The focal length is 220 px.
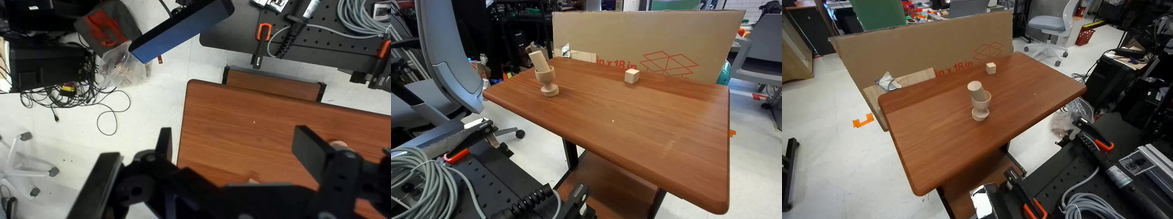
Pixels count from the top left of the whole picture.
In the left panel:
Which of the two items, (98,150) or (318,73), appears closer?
(318,73)

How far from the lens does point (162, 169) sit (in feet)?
0.343

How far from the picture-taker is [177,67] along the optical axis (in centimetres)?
141.4

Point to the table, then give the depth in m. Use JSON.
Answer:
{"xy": [232, 109], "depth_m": 0.595}

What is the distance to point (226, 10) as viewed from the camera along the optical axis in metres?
0.317

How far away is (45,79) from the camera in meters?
1.199

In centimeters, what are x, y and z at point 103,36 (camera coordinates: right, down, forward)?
(-51.7, -40.9, 125.6)

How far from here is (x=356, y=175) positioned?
3.73 inches

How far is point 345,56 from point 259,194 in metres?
0.591

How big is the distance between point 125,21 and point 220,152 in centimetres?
98.7

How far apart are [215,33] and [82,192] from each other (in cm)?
56.5

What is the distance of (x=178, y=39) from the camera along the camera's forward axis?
0.345 meters

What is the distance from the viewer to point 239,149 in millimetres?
625

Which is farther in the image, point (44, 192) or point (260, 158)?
point (44, 192)

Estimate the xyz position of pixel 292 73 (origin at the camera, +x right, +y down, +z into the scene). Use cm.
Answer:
(56.0, -21.0, 129.5)

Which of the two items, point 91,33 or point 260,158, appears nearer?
point 260,158

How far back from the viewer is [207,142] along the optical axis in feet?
2.109

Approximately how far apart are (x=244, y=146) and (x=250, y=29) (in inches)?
12.25
